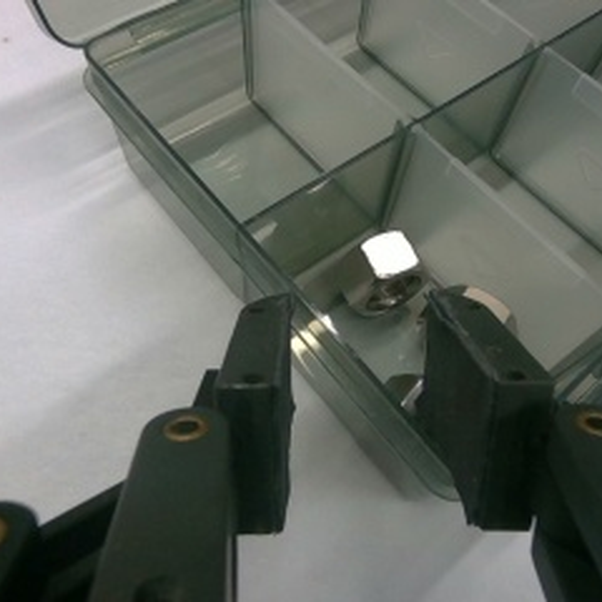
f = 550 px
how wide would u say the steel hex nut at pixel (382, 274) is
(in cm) 2.0 cm
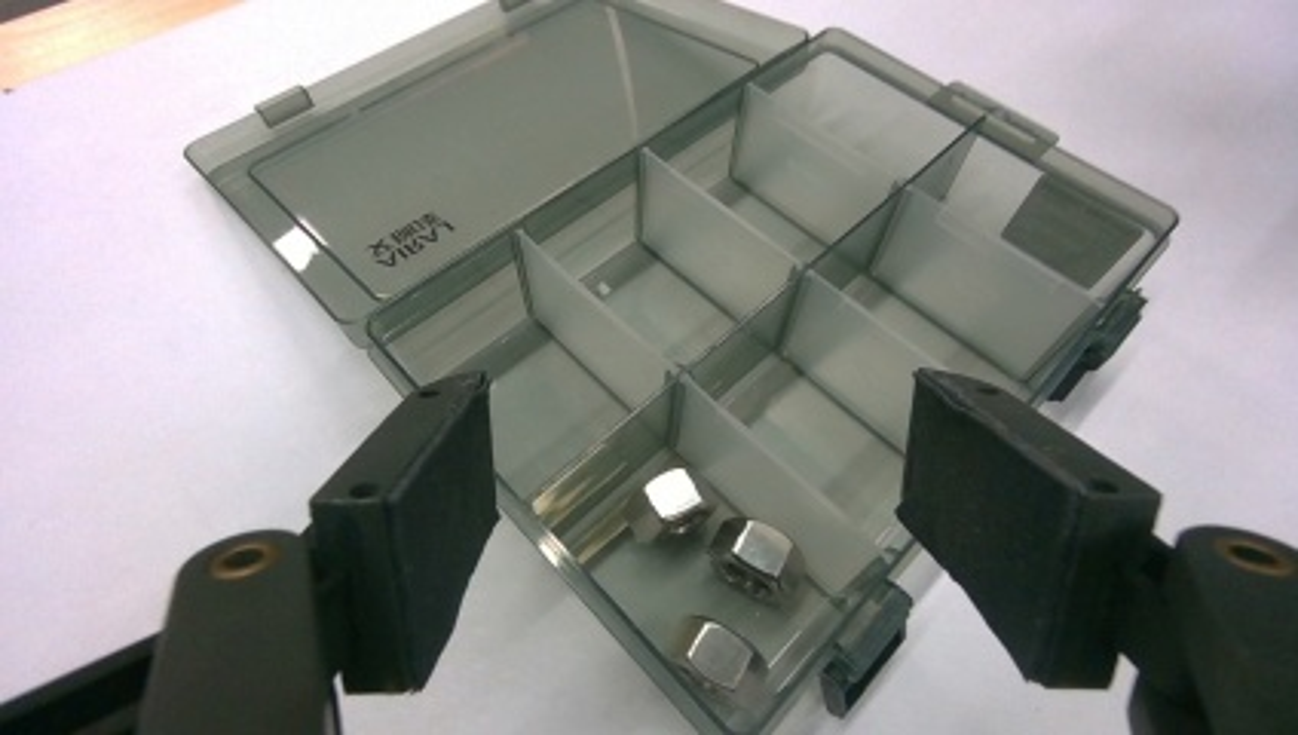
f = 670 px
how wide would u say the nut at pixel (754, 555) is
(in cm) 2.3 cm
